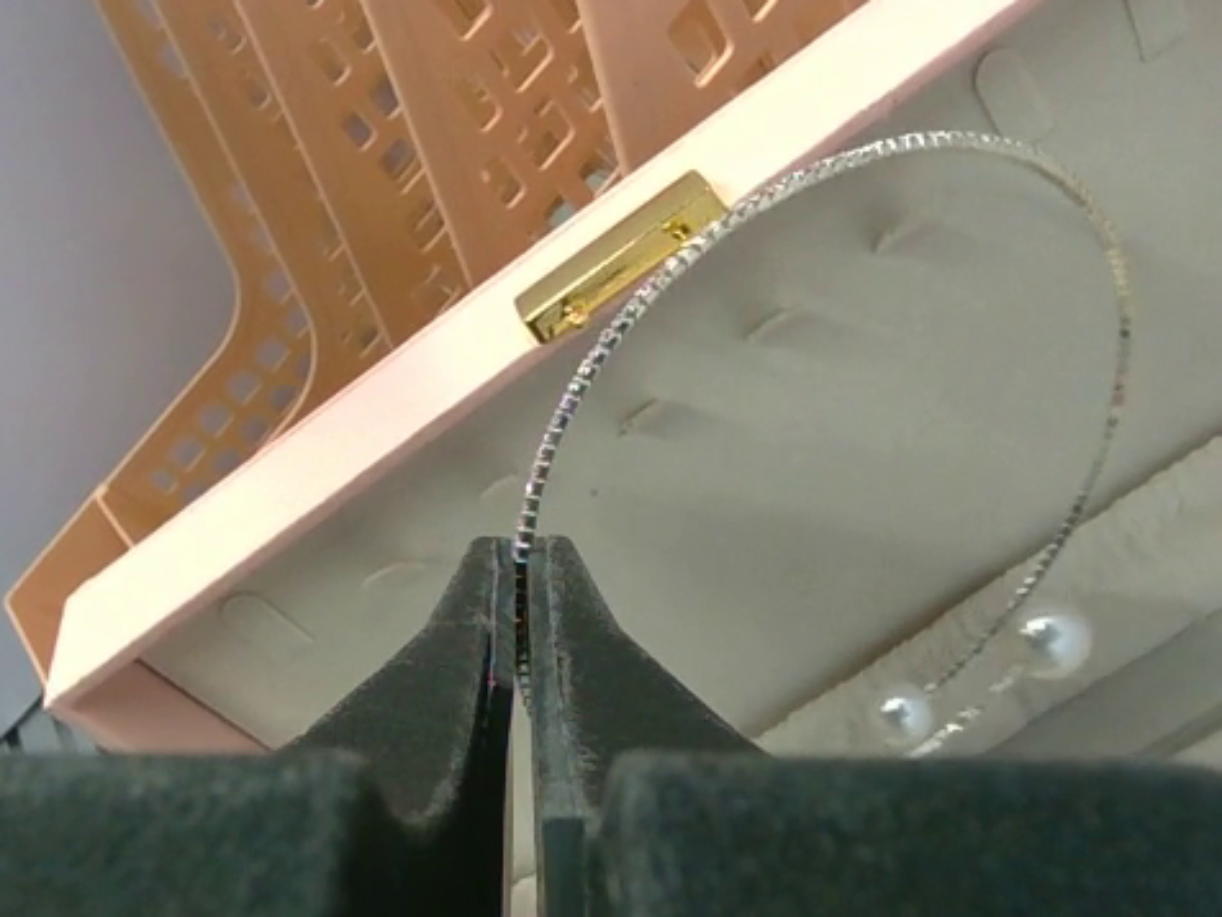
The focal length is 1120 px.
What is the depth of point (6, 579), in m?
0.54
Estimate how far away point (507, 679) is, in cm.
10.0
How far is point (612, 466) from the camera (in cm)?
19.3
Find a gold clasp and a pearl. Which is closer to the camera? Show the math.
Gold clasp: pixel (622, 258), depth: about 15.2 cm
Pearl: pixel (1053, 633), depth: about 23.3 cm
Compare the depths: 15.2 < 23.3
Closer to the camera: gold clasp
